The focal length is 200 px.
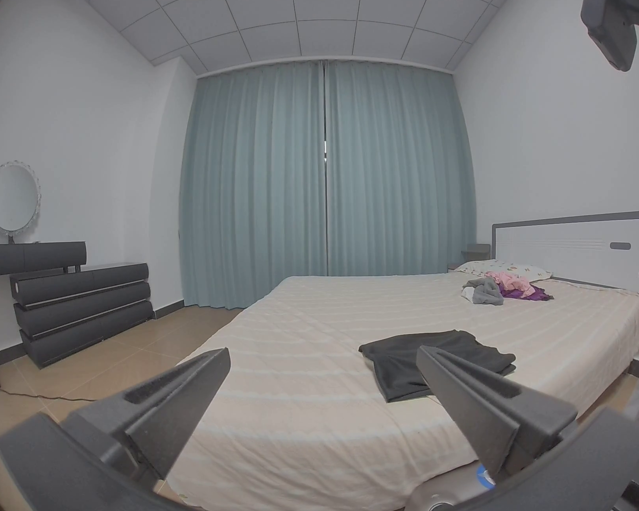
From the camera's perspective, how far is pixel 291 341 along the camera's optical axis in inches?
21.00

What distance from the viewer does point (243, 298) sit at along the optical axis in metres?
2.036

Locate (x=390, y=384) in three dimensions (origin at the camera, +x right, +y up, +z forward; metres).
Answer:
(0.130, -0.238, 0.327)

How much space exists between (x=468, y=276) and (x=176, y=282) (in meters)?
2.788

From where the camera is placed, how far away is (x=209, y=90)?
6.291 feet

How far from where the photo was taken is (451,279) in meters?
1.338

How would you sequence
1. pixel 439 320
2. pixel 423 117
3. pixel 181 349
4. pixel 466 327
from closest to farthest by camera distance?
pixel 466 327
pixel 439 320
pixel 181 349
pixel 423 117

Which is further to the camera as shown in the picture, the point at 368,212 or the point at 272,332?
the point at 368,212

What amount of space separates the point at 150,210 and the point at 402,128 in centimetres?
267.2

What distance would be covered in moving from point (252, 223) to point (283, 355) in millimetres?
1727

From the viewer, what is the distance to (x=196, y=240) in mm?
2016

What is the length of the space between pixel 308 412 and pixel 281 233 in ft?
5.861

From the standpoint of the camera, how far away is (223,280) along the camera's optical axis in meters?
2.034

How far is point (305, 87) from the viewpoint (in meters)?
1.864

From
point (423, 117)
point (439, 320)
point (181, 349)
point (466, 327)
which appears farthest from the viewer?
point (423, 117)

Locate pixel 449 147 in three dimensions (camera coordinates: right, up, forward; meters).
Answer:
(1.427, 1.190, 1.845)

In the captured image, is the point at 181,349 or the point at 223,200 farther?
the point at 223,200

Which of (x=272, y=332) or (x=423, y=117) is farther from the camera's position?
(x=423, y=117)

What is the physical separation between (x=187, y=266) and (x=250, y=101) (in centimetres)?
198.4

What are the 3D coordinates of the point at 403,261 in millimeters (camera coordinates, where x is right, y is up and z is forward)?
(837, -57, 1958)

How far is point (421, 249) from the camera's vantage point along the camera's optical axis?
6.367 ft

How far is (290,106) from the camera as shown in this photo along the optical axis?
1.887 metres

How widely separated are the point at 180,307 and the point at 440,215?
2.975m
